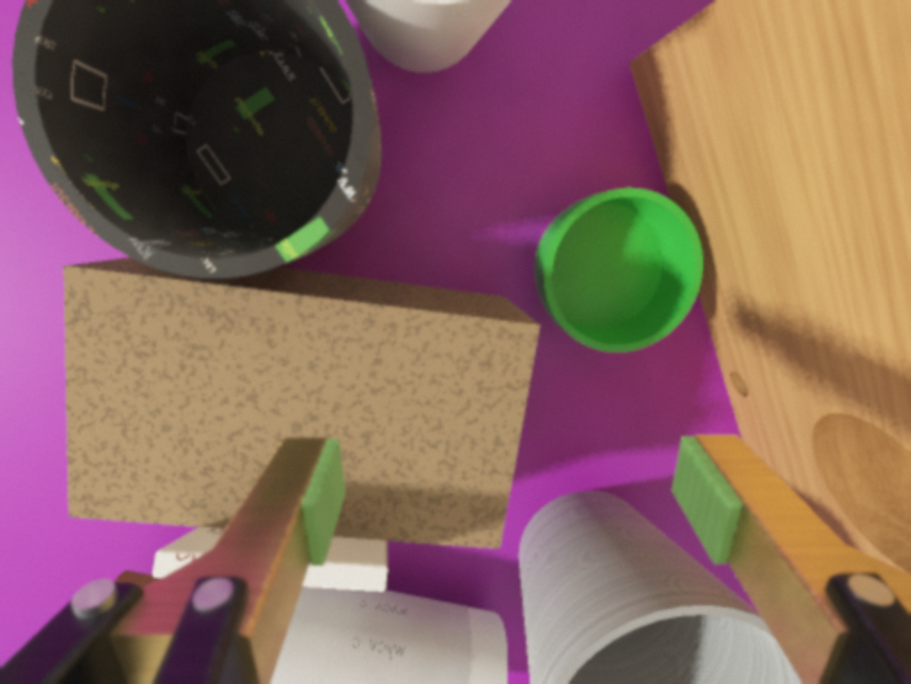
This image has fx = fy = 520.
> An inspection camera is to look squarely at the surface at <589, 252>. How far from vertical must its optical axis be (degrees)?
0 degrees
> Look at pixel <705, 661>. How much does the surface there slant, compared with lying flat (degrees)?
82 degrees
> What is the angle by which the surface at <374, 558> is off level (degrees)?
70 degrees
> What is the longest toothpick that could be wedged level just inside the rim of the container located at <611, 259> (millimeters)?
53 millimetres
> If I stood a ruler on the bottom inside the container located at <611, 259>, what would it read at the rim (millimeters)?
22 millimetres
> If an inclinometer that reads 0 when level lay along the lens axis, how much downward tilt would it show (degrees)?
76 degrees
